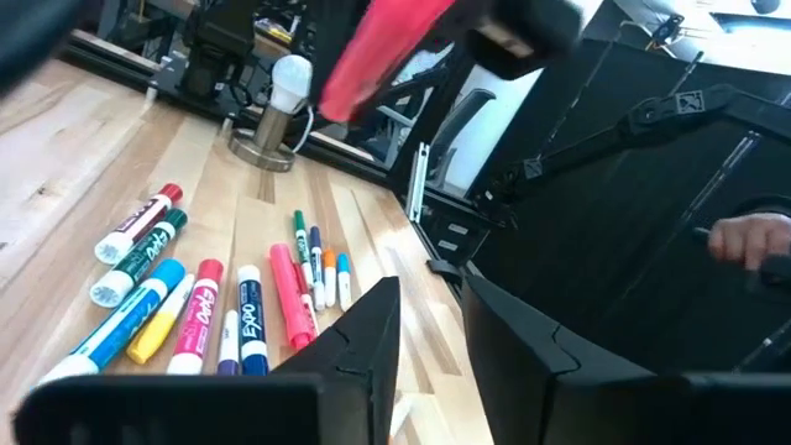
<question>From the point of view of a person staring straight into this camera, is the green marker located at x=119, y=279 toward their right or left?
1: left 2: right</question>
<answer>2</answer>
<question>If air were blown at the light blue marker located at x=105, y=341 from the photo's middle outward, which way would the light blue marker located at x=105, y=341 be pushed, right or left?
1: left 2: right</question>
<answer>1</answer>
